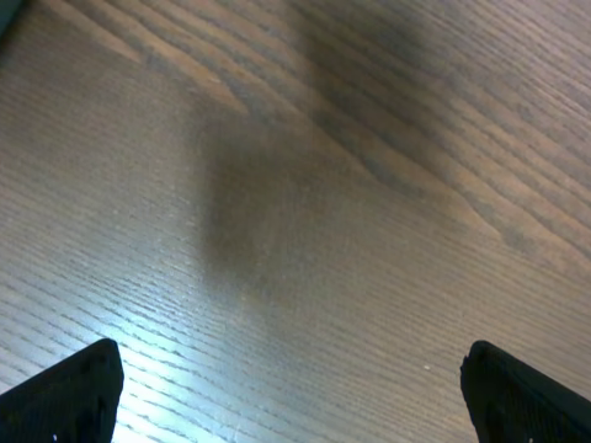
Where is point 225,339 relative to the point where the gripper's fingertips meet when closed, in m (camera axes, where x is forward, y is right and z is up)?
(0.111, -0.034, -0.027)

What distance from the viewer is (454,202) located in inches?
9.05

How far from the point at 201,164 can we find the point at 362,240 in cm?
9.5

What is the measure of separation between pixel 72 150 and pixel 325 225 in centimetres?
13.5

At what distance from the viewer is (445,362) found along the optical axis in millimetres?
225

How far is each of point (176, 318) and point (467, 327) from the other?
161 mm

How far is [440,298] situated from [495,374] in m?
0.15

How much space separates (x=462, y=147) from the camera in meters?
0.23

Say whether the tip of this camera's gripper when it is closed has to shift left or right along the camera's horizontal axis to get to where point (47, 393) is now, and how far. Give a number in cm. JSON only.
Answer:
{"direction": "left", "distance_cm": 4.1}

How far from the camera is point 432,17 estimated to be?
23.2 centimetres

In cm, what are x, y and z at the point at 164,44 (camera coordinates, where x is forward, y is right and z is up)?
(20.7, -6.8, 9.2)

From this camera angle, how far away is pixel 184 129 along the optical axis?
20.7cm

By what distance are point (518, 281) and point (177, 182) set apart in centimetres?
20.1

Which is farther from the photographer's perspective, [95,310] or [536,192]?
[536,192]

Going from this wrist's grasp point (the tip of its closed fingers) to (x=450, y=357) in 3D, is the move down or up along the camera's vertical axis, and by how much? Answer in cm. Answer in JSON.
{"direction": "down", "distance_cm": 4.3}

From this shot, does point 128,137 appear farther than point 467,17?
No

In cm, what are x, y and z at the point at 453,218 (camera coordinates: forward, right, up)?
(22.9, 9.0, 0.2)

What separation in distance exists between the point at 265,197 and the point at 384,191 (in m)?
0.07

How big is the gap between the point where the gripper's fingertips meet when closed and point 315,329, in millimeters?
122

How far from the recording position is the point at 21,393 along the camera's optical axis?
6.6cm

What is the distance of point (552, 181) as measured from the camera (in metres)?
0.24

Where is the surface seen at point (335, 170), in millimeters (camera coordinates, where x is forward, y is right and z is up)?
(219, 22, 28)

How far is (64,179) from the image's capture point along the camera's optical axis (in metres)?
0.20

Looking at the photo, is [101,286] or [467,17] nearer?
[101,286]

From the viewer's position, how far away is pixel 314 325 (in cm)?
21.4
